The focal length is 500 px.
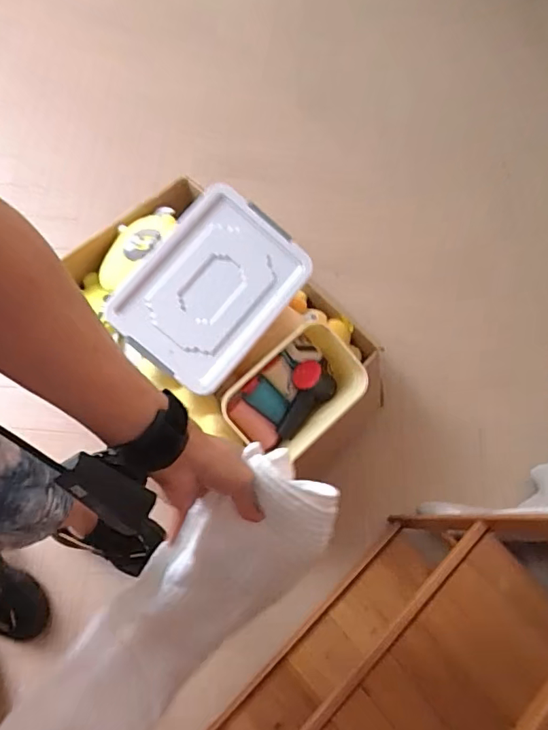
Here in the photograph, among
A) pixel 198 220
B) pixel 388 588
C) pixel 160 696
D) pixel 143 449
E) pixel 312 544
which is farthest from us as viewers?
pixel 388 588

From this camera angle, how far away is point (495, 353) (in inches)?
56.69

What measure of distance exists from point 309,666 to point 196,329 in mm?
716

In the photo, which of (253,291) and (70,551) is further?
(70,551)

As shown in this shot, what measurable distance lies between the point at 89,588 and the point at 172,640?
0.488m

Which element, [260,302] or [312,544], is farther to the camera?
[260,302]

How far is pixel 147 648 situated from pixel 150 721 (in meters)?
0.117

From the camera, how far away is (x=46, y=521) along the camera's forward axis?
61.3 centimetres

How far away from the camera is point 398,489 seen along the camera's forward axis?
135.5cm

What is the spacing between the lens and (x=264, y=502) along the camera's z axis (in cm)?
45.9

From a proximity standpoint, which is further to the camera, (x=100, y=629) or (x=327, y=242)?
(x=327, y=242)

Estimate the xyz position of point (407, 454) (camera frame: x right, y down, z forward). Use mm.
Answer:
(373, 249, 1396)

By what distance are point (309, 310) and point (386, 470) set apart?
56.4 cm

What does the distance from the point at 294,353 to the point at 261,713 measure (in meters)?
0.718

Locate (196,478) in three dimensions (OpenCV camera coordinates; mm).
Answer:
(-65, 95, 419)

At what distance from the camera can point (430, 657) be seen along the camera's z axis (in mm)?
741

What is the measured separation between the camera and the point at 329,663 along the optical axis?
3.279 ft

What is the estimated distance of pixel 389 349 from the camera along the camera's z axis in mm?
1500

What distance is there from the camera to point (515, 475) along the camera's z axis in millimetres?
1287

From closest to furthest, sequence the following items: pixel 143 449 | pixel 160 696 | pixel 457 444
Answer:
pixel 143 449 → pixel 160 696 → pixel 457 444

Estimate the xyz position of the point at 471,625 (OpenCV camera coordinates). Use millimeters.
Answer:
(298, 394, 756)

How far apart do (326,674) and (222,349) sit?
68.2 centimetres

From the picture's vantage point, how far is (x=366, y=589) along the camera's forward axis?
3.491 ft
